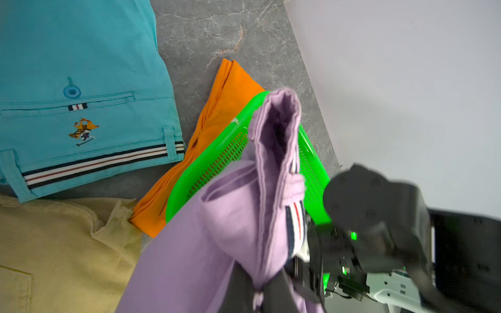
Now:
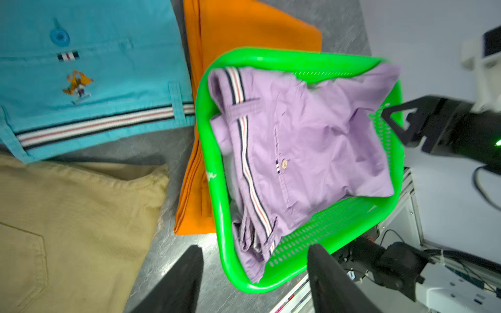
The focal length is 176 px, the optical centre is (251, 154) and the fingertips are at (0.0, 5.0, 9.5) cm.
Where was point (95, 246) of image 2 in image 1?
[84, 282]
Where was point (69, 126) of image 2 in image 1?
[73, 165]
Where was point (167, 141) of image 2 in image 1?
[156, 175]
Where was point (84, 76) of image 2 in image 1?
[91, 123]
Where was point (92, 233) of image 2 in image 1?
[83, 267]
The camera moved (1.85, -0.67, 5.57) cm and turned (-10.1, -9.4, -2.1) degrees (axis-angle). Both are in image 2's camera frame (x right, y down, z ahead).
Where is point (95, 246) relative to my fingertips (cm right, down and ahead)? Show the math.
In image 1: (84, 282)
Lens distortion: small
With the camera's turn undone = (84, 282) rotated by (10.1, 9.4, 2.1) degrees = (140, 224)
Disparity in x = 140 - 95 = 45 px
Pixels from centre = 140 - 251 = -111 px
Depth = (focal length * move right - pixels from centre * move ahead) / disparity = (176 * 1.85 - (-111) * 5.57) / 45 = (325.6 - (-618.27)) / 45 = 943.87 / 45 = 21.0 cm
Right of the camera ~ -18.7 cm
Down from the camera ~ 10.4 cm
From the fingertips = (right, down, depth) - fingertips = (-18.7, 10.4, 21.0) - (0.0, 5.0, 9.5) = (-18.7, 5.4, 11.5) cm
Between the fingers? no
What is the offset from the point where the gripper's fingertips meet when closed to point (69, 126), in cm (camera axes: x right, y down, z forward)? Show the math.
In image 1: (73, 165)
Lens distortion: small
With the camera's turn undone = (73, 165) rotated by (10.1, 9.4, 2.1) degrees = (123, 129)
Disparity in x = 123 - 69 = 54 px
Pixels from centre = 123 - 251 = -128 px
Depth = (focal length * move right - pixels from centre * move ahead) / disparity = (176 * 1.85 - (-128) * 5.57) / 54 = (325.6 - (-712.96)) / 54 = 1038.56 / 54 = 19.2 cm
Right of the camera ~ -20.0 cm
Down from the camera ~ -2.9 cm
From the fingertips = (right, down, depth) - fingertips = (-20.0, -2.9, 19.2) - (0.0, 5.0, 9.5) = (-20.0, -7.9, 9.7) cm
Between the fingers? no
